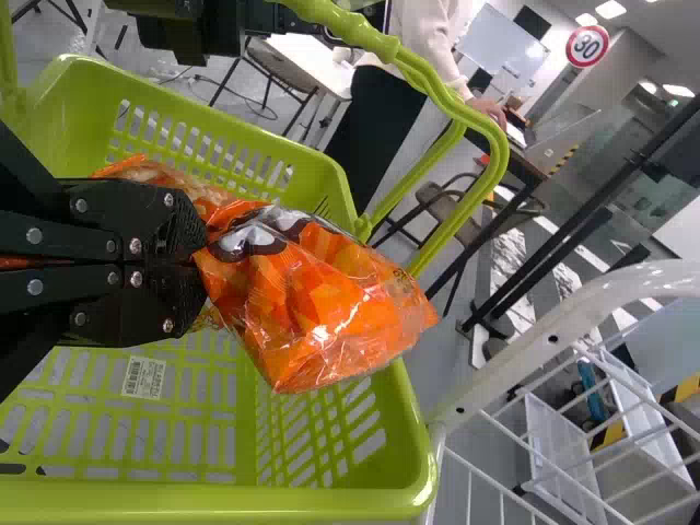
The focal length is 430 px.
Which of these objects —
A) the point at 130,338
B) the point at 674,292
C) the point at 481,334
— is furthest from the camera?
the point at 481,334

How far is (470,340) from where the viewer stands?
88.61 inches

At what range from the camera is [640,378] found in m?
1.80

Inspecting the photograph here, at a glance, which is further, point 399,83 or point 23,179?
point 399,83

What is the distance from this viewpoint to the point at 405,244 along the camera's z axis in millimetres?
2546

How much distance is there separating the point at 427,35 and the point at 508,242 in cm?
274.0

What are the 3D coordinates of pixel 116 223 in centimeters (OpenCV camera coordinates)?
(-6.7, -1.0, 12.1)

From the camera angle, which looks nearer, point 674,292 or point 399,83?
point 674,292

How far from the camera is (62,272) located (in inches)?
3.98

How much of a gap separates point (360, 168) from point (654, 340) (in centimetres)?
172.1

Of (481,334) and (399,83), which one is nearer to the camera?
(399,83)

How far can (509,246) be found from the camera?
3637 mm

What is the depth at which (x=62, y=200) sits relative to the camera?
10.7 cm

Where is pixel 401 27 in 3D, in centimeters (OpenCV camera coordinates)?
(14.1, -69.9, 128.6)

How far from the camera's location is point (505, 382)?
0.817ft

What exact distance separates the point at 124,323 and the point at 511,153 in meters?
1.29

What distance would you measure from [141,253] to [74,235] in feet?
0.09

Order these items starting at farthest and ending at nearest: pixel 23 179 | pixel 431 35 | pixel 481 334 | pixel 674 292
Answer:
pixel 481 334 > pixel 431 35 > pixel 674 292 > pixel 23 179

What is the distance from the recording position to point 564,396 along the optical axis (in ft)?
7.76

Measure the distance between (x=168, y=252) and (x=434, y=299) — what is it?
2272mm

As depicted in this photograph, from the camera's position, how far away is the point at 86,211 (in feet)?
0.36

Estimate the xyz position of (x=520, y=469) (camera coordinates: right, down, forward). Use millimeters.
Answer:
(685, 874, 1775)

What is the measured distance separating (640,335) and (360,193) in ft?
5.69
